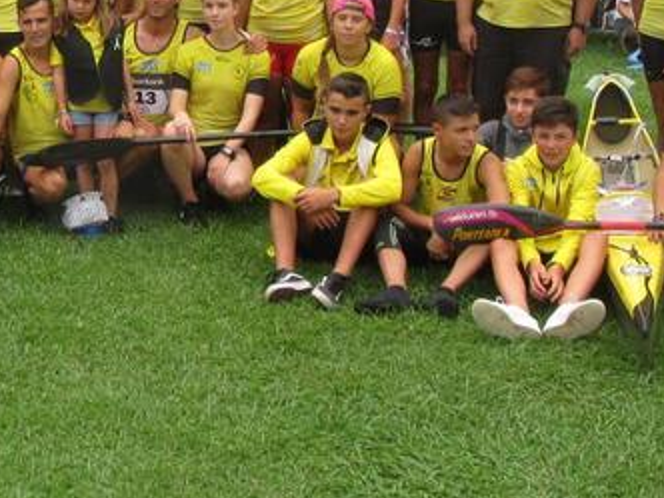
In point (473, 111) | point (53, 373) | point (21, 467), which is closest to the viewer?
point (21, 467)

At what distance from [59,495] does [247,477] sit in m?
0.57

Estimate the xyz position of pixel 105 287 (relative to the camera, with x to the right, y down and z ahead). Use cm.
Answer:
(-97, 17, 563)

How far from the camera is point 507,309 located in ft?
16.8

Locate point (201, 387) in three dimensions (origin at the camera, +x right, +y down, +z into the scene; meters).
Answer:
(-0.46, 0.48, 4.62)

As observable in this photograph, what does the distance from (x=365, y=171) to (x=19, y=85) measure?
1892 millimetres

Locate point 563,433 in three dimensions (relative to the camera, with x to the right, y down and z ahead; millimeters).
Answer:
(723, 583, 4392)

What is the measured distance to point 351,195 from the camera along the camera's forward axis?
5.69m

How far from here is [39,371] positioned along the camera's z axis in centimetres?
469

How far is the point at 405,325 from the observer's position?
5286 mm

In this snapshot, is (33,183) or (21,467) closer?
(21,467)

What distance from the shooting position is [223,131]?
674cm

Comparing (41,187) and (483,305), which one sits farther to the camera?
(41,187)

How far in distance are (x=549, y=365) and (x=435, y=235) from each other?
1.16m

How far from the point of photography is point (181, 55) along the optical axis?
260 inches

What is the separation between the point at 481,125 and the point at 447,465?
9.15 feet

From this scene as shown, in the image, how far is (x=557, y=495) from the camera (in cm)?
400

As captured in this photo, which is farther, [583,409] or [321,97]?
[321,97]

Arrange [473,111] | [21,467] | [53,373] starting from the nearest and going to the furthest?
1. [21,467]
2. [53,373]
3. [473,111]

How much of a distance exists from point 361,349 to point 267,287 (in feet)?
2.43

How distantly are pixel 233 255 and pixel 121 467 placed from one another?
2272 mm

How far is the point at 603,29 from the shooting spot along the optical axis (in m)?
12.9

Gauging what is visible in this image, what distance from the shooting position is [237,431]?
168 inches
